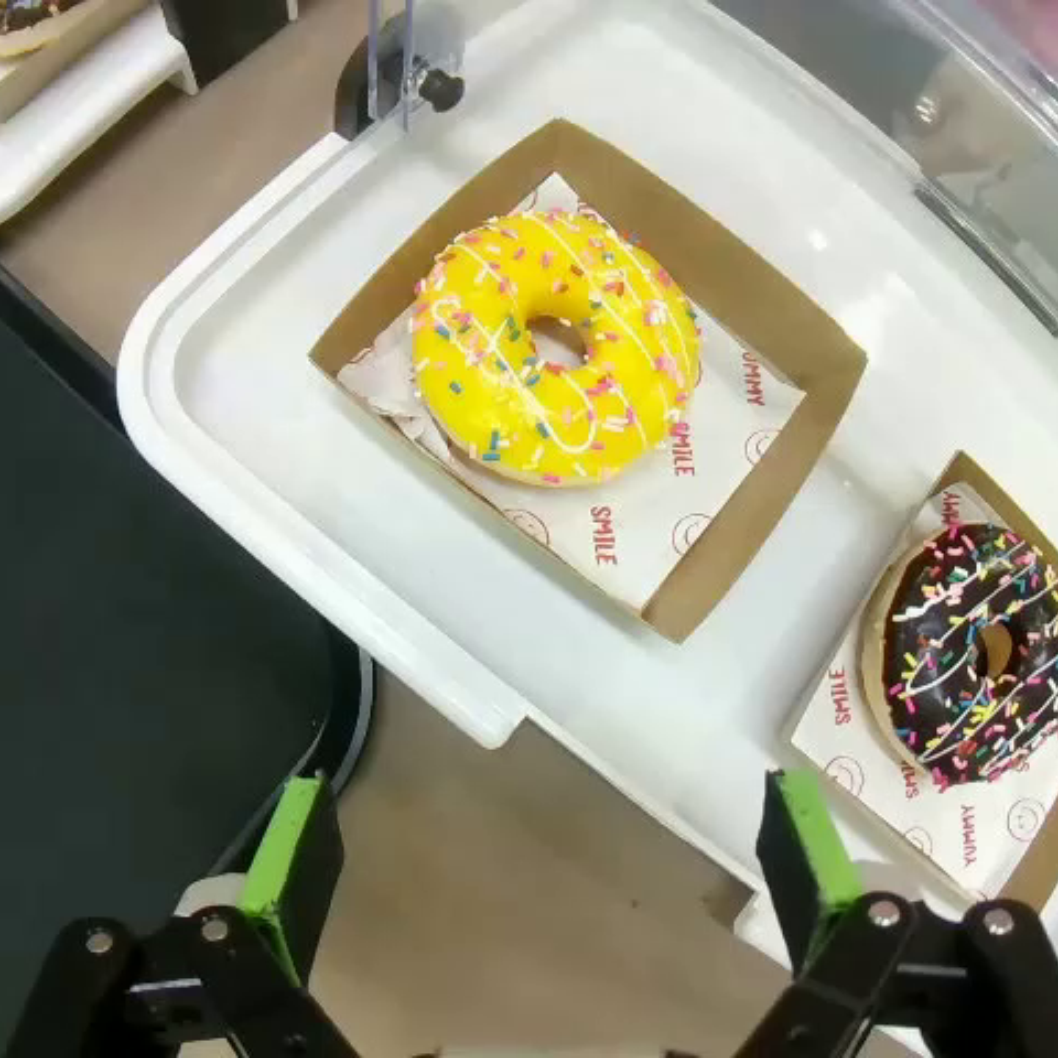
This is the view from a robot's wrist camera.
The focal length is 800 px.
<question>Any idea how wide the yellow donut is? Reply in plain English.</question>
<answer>It's about 8.9 cm across.</answer>
